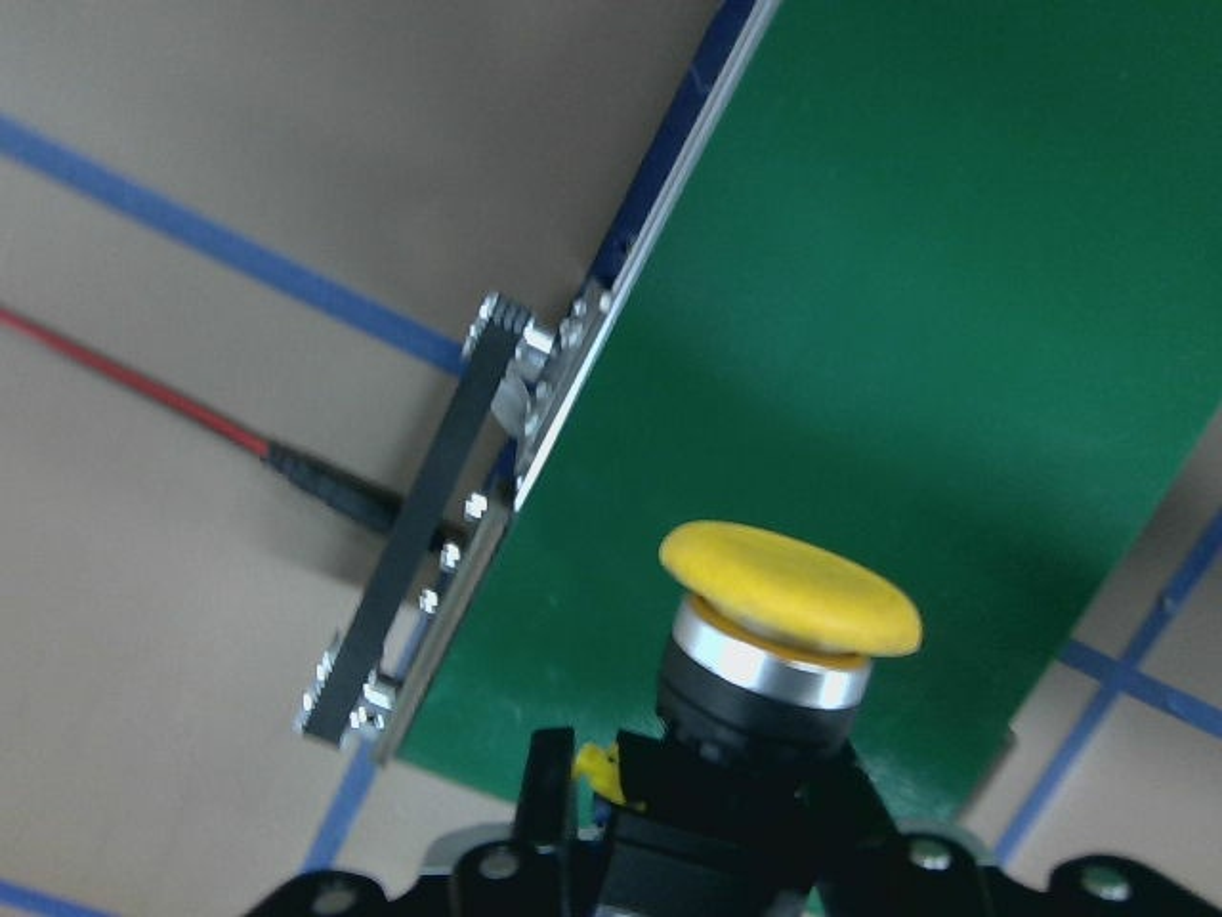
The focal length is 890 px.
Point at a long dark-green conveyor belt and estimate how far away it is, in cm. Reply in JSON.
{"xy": [919, 335], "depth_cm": 21.4}
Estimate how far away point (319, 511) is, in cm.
28.5
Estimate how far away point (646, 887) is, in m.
0.125
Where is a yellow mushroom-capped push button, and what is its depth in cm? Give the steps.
Pixel: (795, 593)
Opposite edges: (662, 549), (921, 635)
Size in pixels = √((921 - 662)² + (635 - 549)²) = 273 px
Actual size ≈ 4.0 cm
Distance = focal length · actual size / size in pixels = 890 · 4.0 / 273 = 13.0 cm
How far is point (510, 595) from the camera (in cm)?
22.1
